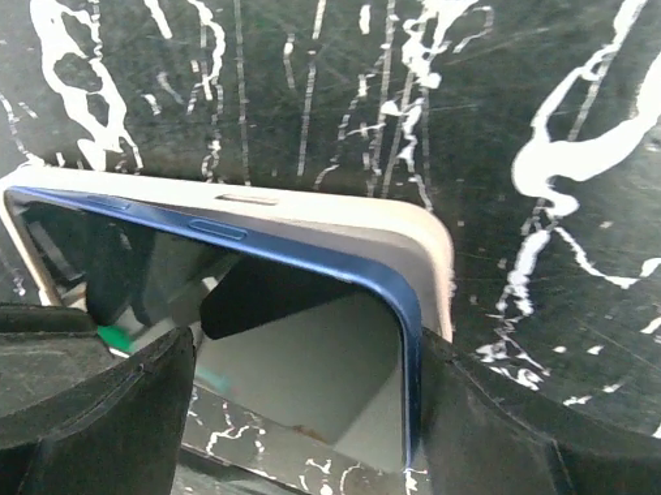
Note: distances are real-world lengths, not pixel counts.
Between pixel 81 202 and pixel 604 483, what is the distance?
5.68 inches

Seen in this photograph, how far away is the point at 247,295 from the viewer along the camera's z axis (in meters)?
0.134

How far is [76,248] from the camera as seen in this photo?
0.161 metres

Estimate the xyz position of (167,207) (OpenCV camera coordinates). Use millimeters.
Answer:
(-45, -11, 140)

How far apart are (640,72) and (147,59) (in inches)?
4.37

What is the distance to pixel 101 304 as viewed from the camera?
0.568 ft

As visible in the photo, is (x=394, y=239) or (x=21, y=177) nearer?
(x=394, y=239)

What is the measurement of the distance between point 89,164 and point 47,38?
3.8 cm

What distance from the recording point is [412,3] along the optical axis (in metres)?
0.104

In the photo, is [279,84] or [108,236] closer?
[279,84]

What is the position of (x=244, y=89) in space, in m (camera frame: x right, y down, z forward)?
(-0.021, -0.039, 0.128)

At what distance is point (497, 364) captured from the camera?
5.86 inches

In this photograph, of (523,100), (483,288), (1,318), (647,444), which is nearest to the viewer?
(647,444)

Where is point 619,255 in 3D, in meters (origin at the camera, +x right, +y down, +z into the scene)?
(0.066, 0.002, 0.119)

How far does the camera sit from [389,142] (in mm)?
123

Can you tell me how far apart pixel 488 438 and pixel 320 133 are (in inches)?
3.10

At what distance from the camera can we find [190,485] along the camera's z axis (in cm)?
28.1

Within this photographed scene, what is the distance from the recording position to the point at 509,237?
0.125 m

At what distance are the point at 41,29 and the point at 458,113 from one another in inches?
4.49

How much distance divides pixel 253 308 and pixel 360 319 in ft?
0.104

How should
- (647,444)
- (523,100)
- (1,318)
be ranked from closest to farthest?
(647,444)
(523,100)
(1,318)

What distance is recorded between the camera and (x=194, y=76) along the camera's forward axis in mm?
130
